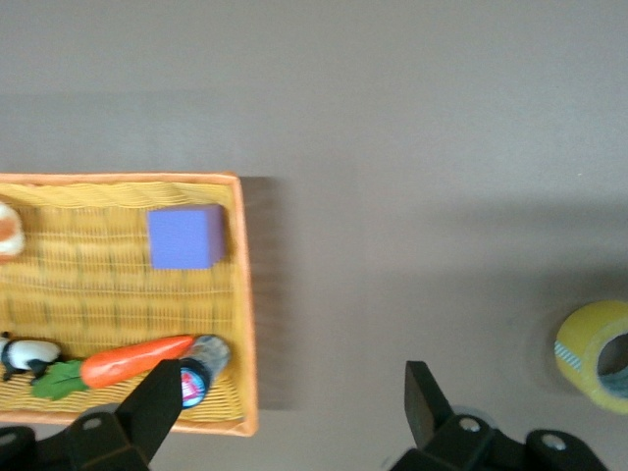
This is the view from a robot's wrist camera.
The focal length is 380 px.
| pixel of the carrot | (x=137, y=360) |
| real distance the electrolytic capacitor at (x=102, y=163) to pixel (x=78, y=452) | No electrolytic capacitor visible |
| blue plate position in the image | No blue plate visible |
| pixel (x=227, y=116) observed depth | 429 mm |
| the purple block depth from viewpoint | 382 mm |
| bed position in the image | Not in frame |
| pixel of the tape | (x=596, y=353) |
